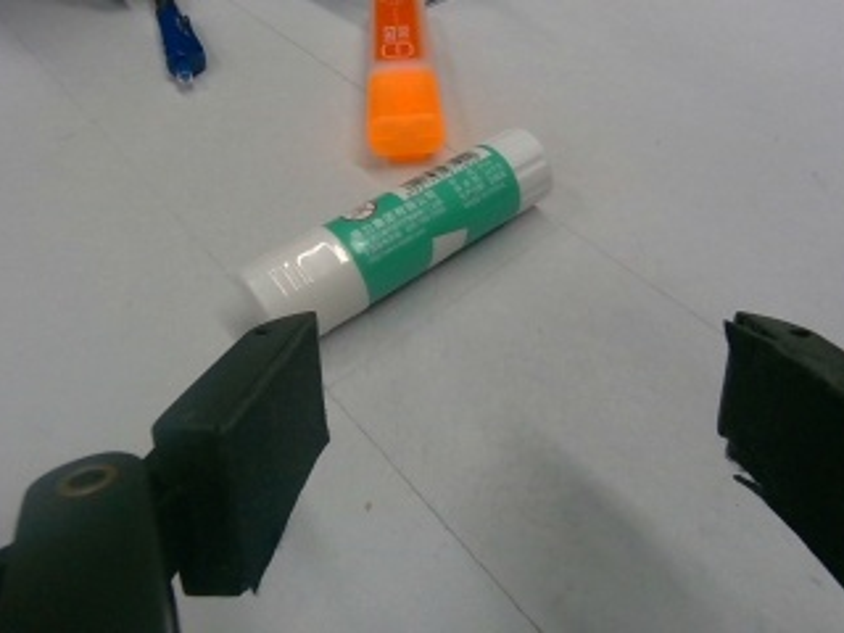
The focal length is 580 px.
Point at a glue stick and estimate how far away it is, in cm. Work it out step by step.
Pixel: (402, 225)
Edges: (257, 315), (544, 158)
Size in pixels = sqrt((544 - 257)^2 + (315 - 158)^2) = 327 px
Actual size: about 9.5 cm
Distance from the camera = focal length * actual size / size in pixels = 580 * 9.5 / 327 = 16.9 cm
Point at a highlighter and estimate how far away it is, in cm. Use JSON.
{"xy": [402, 80], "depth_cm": 20.9}
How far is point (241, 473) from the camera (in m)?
0.07
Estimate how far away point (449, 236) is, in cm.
16.3
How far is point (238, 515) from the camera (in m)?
0.07
